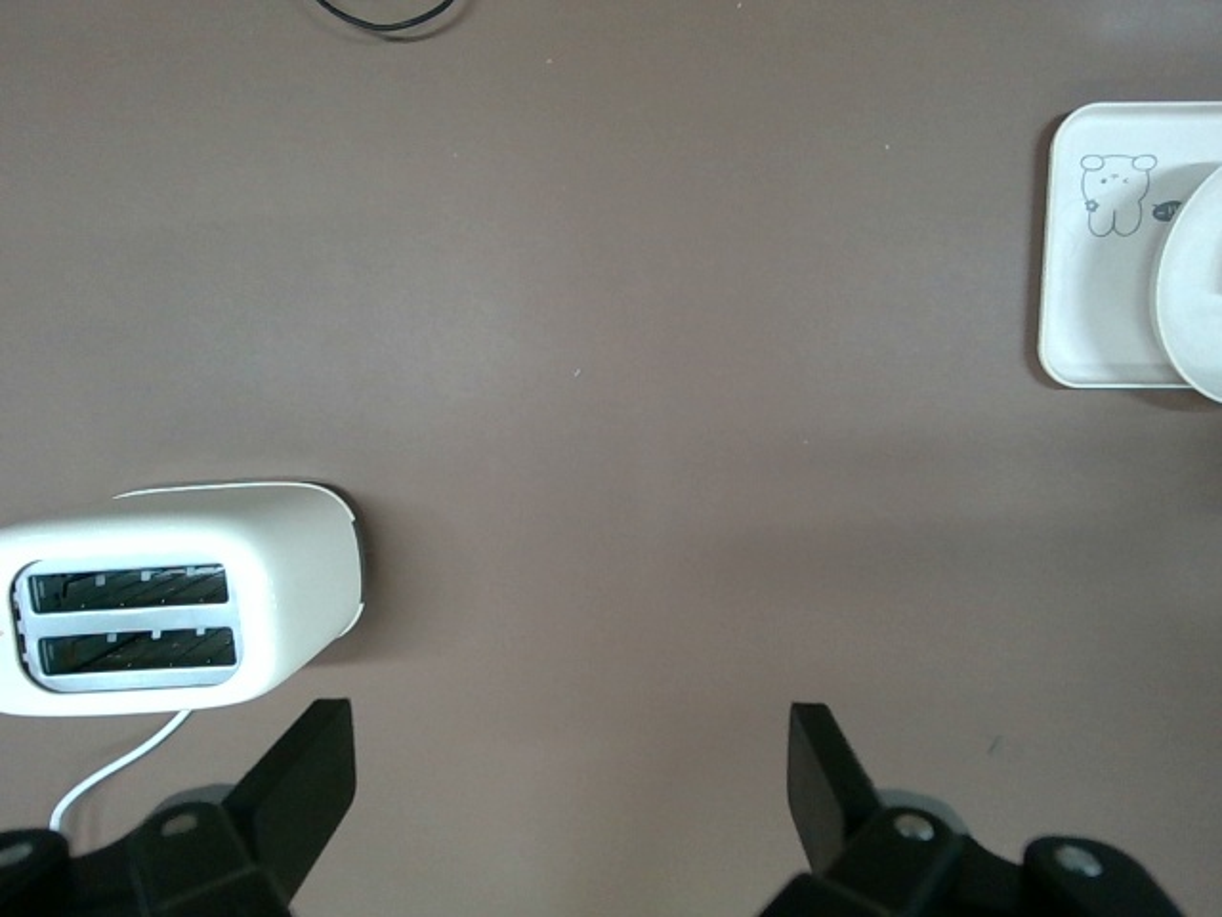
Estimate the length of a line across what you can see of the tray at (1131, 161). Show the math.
True span ≈ 22.0 cm
Edge pixels: (1120, 386), (1139, 104)
Span in the image = √((1139 − 1120)² + (386 − 104)²) = 283 px
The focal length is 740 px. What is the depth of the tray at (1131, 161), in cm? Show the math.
Depth = focal length × true span ÷ span in the image = 740 × 22.0 ÷ 283 = 57.5 cm
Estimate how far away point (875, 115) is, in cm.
58.3
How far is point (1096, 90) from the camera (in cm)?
58.0
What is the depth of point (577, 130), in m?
0.58
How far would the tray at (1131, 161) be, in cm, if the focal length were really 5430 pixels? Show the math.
Depth = focal length × true span ÷ span in the image = 5430 × 22.0 ÷ 283 = 422.1 cm
